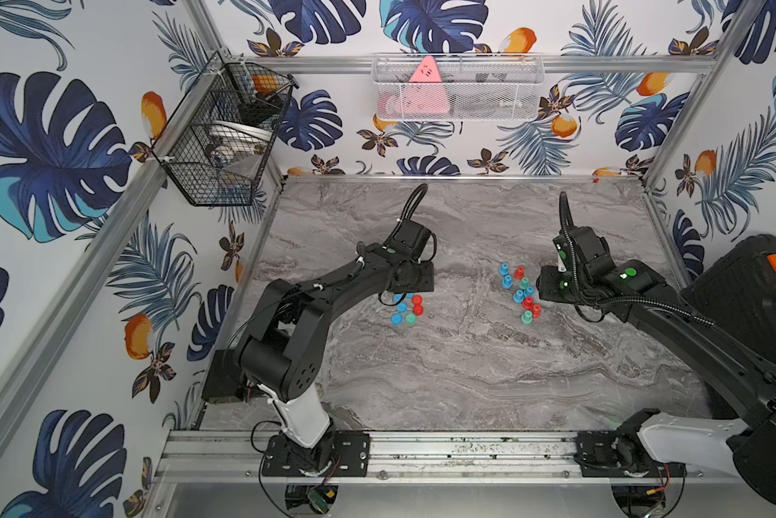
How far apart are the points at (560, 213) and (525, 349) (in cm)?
41.4
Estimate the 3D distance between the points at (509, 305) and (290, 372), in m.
0.609
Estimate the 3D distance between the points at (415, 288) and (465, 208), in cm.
39.4
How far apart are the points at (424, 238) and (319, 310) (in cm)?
32.3
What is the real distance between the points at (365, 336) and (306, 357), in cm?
45.3
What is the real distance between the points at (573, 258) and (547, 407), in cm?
39.3
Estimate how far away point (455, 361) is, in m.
0.880
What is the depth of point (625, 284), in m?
0.556
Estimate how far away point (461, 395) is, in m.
0.839
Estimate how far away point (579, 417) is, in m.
0.809
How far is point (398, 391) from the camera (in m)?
0.841
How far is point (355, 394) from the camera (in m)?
0.841
